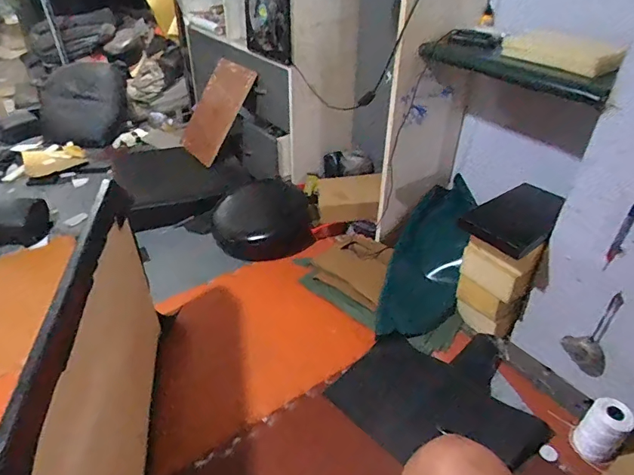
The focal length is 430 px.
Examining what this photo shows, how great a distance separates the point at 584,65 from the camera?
0.83 meters

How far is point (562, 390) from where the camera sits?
1008 millimetres

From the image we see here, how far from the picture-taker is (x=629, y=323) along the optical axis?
2.805 feet

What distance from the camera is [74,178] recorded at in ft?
5.59

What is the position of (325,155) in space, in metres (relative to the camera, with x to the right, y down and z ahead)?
(0.033, -0.307, 1.618)

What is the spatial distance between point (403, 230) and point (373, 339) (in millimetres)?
353

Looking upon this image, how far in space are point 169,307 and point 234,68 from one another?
0.94 meters

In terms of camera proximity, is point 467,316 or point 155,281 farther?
point 155,281

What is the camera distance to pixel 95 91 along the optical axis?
6.107ft

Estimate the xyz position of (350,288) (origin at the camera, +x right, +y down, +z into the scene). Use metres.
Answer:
(0.095, 0.143, 1.222)

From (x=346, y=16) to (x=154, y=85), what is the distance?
110.2cm

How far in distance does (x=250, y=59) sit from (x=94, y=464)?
1.37 metres

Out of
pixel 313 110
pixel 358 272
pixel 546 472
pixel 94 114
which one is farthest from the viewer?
pixel 94 114

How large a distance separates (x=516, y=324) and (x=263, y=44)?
1.18 meters

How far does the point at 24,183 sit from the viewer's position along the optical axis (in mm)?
1667

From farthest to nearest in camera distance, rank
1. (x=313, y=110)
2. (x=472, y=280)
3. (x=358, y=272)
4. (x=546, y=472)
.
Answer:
(x=313, y=110) > (x=358, y=272) > (x=472, y=280) > (x=546, y=472)

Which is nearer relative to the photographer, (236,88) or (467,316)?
(467,316)

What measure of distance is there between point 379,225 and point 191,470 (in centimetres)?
81.2

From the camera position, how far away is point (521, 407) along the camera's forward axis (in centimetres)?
96.2

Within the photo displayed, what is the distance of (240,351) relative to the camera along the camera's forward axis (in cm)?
110.8

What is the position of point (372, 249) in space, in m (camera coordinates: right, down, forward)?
(0.168, 0.035, 1.317)

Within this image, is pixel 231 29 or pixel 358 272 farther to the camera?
pixel 231 29

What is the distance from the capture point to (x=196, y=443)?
0.92m
